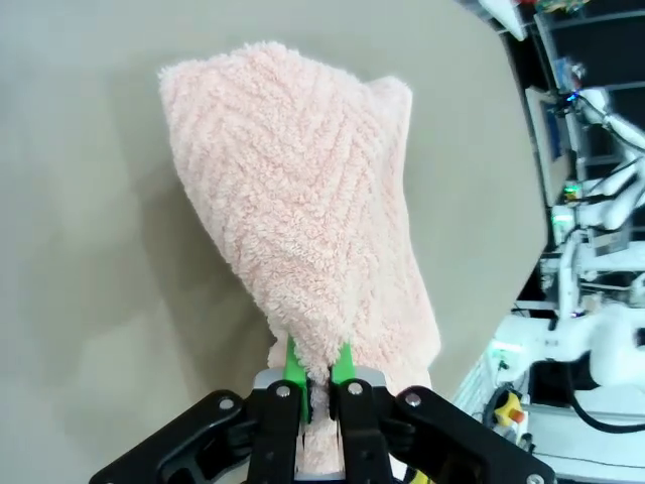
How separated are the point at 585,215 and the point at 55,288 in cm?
205.7

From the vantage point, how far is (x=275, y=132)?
13.6cm

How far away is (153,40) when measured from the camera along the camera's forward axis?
0.19 m

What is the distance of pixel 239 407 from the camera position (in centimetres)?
9.7

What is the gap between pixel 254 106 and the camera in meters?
0.13

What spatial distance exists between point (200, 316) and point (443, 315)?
30.8 cm

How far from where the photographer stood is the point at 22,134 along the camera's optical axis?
0.444ft

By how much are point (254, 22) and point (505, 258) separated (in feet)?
1.84

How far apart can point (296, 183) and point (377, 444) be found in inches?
3.81

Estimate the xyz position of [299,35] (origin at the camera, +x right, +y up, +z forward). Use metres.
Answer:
(-0.019, 0.179, 0.273)

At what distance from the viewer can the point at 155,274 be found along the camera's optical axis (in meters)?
0.19

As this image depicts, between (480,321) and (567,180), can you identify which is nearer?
(480,321)

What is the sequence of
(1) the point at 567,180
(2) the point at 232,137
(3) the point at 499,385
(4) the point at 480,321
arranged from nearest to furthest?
1. (2) the point at 232,137
2. (4) the point at 480,321
3. (3) the point at 499,385
4. (1) the point at 567,180

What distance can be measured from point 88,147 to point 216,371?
153 millimetres

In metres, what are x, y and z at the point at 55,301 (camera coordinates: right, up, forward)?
(-0.135, -0.027, 0.149)

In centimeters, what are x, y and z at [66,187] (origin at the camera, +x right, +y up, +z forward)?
(-13.2, 3.1, 15.5)

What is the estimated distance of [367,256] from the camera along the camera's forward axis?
0.16 m

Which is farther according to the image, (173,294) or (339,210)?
(173,294)

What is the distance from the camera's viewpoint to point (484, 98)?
594mm

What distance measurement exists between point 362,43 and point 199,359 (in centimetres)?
32.7

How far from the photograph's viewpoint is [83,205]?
0.530ft

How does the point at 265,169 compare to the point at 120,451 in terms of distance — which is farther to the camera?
the point at 120,451

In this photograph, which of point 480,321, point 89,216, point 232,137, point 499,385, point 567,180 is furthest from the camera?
point 567,180
